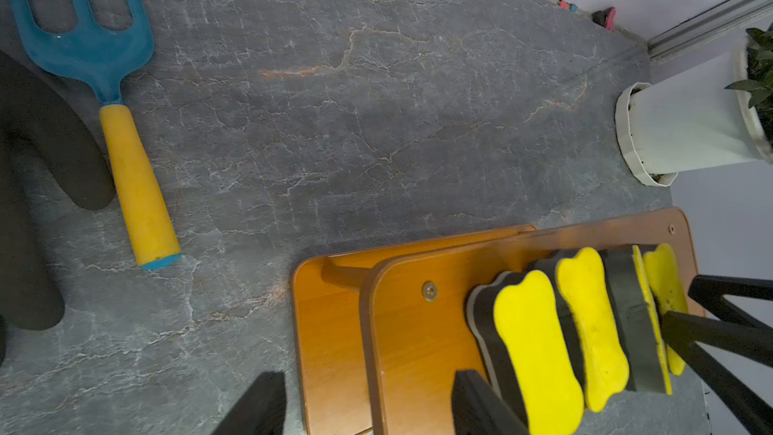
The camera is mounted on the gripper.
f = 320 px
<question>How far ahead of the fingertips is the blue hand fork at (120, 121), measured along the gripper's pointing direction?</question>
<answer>Approx. 145 mm.</answer>
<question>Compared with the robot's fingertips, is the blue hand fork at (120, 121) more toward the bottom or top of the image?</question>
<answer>Top.</answer>
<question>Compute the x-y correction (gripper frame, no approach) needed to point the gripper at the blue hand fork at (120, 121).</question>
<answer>156 mm left and 40 mm up.</answer>
